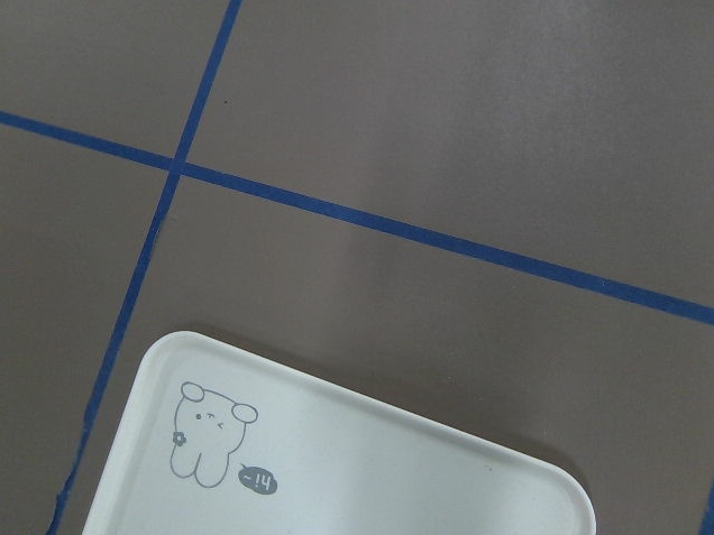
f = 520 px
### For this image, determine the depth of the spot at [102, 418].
0.381 m.

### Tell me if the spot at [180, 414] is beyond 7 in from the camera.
Yes.

